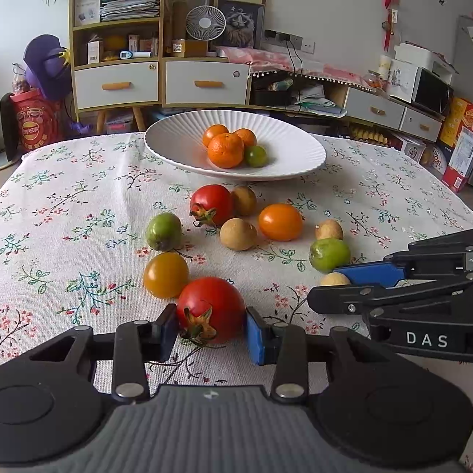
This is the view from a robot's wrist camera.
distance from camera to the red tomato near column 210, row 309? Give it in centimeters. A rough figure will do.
13 cm
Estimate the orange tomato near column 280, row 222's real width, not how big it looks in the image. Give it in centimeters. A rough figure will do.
4 cm
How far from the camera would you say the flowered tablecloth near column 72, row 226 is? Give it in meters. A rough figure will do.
0.23 m
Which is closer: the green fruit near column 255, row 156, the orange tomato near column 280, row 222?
the orange tomato
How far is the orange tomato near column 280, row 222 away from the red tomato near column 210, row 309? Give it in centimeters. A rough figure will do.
11 cm
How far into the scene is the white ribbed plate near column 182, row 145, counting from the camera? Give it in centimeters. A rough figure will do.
31 cm
